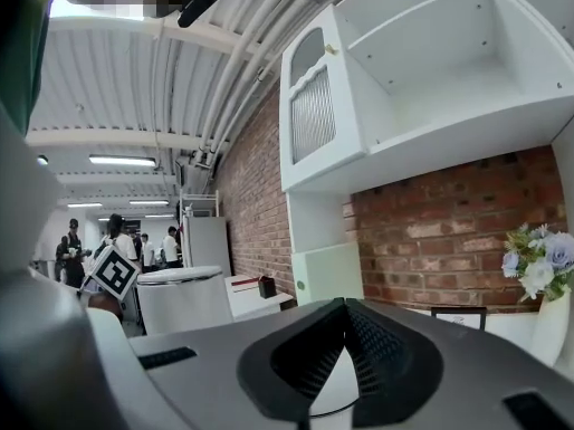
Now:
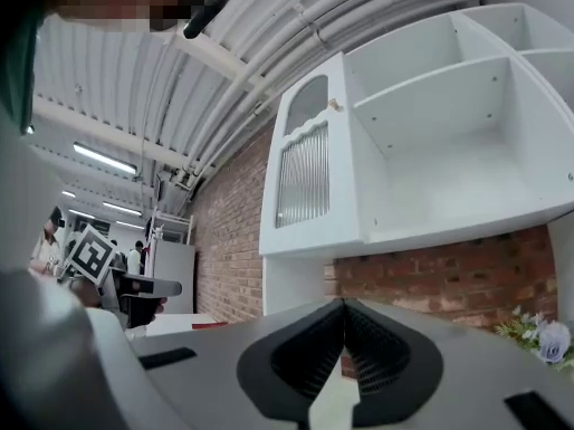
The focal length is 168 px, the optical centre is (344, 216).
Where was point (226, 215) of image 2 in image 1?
[248, 181]
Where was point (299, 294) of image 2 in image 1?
[321, 226]
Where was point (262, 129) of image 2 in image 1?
[269, 93]
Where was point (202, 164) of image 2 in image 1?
[217, 140]
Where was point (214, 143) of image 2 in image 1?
[225, 117]
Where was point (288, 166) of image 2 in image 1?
[297, 112]
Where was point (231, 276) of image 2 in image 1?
[262, 234]
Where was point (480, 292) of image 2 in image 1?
[490, 214]
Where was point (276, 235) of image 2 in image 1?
[294, 169]
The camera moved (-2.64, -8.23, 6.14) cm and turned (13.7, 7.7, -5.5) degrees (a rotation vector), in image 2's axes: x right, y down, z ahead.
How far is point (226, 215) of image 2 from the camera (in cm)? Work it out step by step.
Same point in image 1: (248, 181)
Lens distortion: too large to triangulate
Depth ≈ 144.6 cm
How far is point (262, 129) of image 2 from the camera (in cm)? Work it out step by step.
Same point in image 1: (269, 93)
Lens distortion: too large to triangulate
Depth ≈ 146.5 cm
